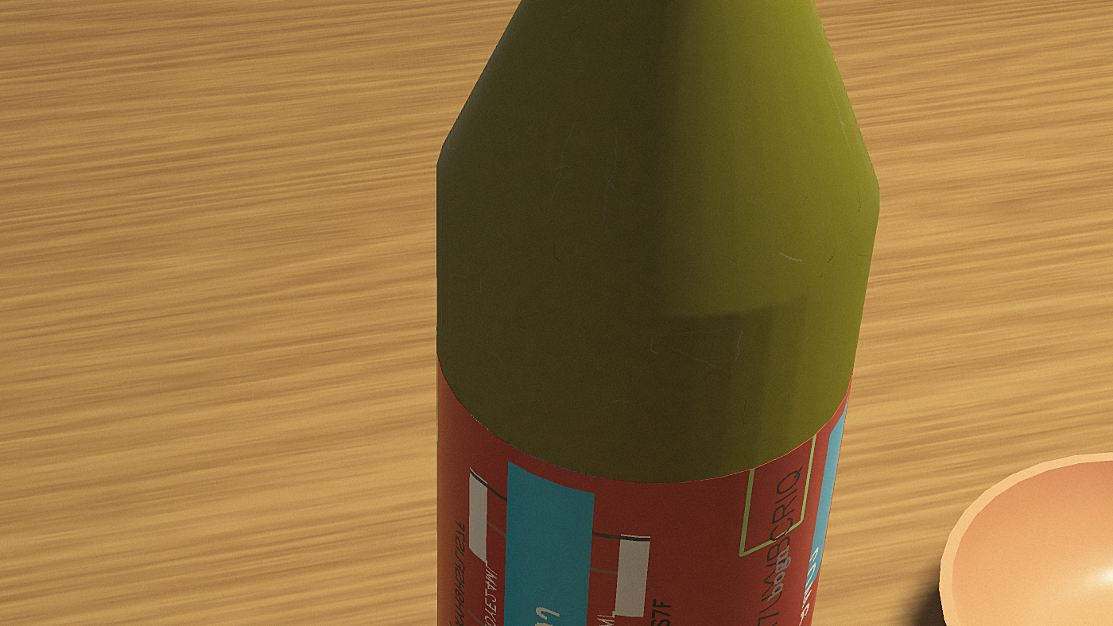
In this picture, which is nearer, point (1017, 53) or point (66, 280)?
point (66, 280)

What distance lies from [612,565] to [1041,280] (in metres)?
0.320

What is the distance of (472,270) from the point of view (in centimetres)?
33.2

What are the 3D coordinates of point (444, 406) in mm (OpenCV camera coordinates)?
(-20, 17, 364)

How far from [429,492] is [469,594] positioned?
0.172m

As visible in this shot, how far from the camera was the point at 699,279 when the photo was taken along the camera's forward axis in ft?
1.037

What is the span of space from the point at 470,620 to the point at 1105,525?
8.56 inches

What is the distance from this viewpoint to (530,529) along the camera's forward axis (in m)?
0.355

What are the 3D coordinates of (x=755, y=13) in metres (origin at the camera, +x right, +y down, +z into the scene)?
(0.030, -0.046, 0.308)

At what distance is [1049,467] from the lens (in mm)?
526

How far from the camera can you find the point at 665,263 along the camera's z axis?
0.315 metres

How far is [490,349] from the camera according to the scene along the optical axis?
33.7cm

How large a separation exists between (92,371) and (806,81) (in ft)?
1.060

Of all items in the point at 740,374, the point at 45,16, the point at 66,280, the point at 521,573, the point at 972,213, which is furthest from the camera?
the point at 45,16

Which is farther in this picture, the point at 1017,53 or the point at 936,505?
the point at 1017,53

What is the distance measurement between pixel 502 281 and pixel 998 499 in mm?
233

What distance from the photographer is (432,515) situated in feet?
1.785

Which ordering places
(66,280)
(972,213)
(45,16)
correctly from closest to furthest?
(66,280), (972,213), (45,16)

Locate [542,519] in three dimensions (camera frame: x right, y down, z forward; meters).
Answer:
(-0.002, 0.036, 0.352)

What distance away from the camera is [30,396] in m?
0.576

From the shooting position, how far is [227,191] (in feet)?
2.155

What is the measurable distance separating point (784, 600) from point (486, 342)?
81 millimetres

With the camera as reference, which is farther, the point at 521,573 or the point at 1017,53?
the point at 1017,53
